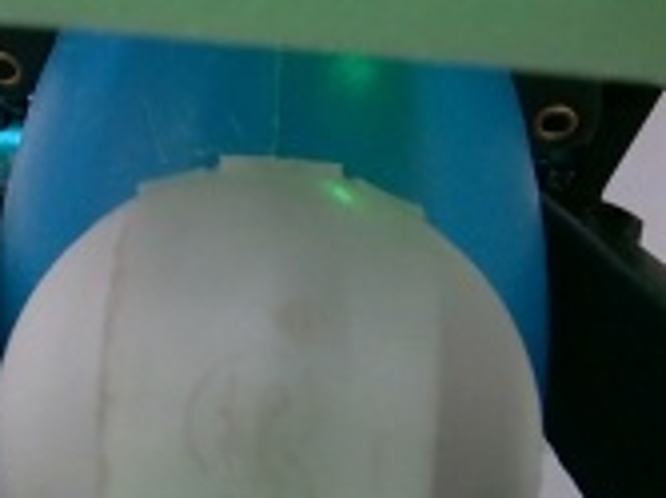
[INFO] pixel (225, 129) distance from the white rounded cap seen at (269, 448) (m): 0.030
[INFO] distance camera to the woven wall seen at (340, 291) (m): Not in frame.
